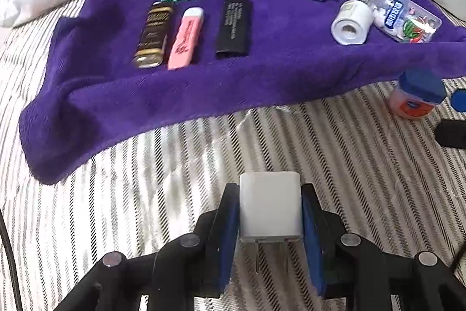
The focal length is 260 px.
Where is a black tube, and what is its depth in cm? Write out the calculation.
Position in the image: (234, 25)
Edges: (219, 25), (250, 26)
Apparent span = sqrt((250 - 219)^2 + (26 - 25)^2) = 31 px
Physical span ≈ 2.4 cm
Distance from the camera = focal length * physical span / apparent span = 260 * 2.4 / 31 = 20.1 cm
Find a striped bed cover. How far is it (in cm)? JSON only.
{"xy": [315, 153], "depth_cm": 15.1}
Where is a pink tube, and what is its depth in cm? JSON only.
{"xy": [185, 37], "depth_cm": 17.4}
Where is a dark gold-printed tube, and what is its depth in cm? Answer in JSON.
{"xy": [153, 34], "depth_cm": 17.7}
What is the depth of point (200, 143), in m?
0.149
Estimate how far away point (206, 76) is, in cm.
13.4
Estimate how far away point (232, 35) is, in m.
0.179
